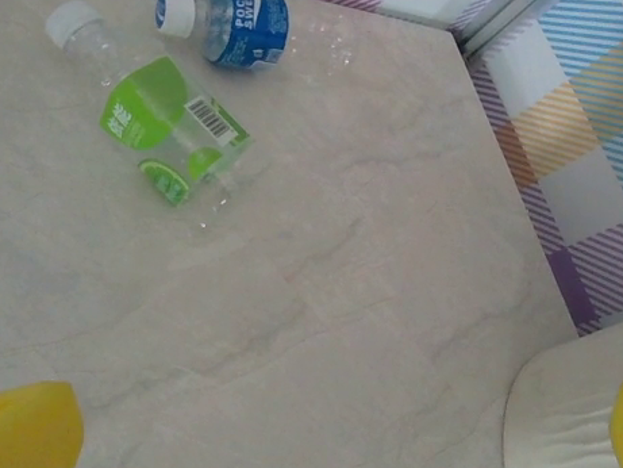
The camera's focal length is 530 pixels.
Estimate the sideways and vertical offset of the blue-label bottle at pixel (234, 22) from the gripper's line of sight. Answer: 7.7 centimeters left; 2.6 centimeters up
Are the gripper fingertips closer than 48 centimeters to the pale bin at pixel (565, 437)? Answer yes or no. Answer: yes
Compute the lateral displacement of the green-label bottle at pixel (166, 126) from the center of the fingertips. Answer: 10.3 centimeters left
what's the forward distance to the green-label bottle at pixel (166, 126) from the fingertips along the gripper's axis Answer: roughly 23.6 centimeters
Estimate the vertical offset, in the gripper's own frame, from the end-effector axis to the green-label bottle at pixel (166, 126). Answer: 2.2 centimeters down
